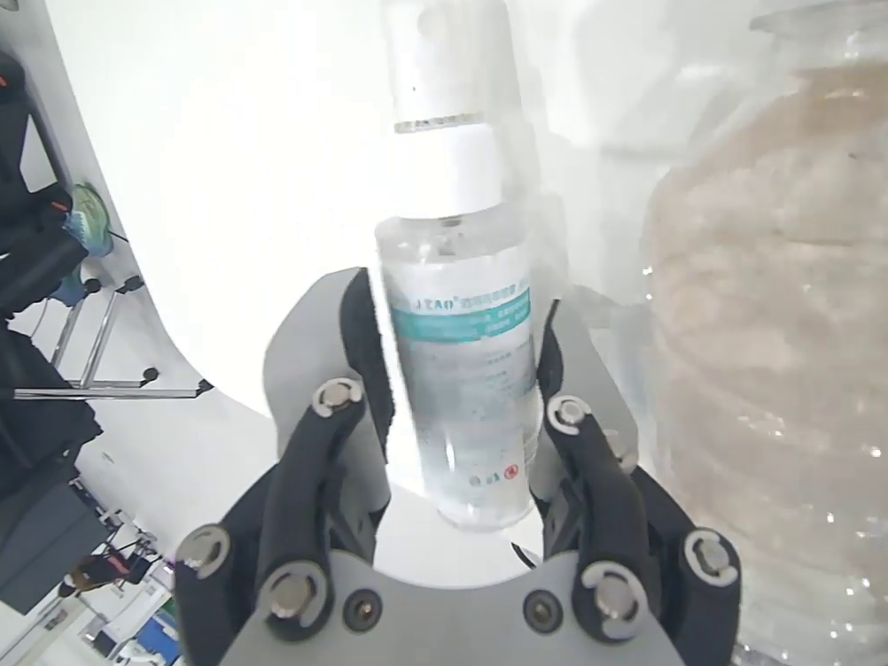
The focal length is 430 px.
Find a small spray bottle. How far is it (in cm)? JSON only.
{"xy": [455, 248], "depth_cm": 9.7}
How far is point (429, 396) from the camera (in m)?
0.112
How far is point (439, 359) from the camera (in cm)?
10.6
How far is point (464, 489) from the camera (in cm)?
11.9
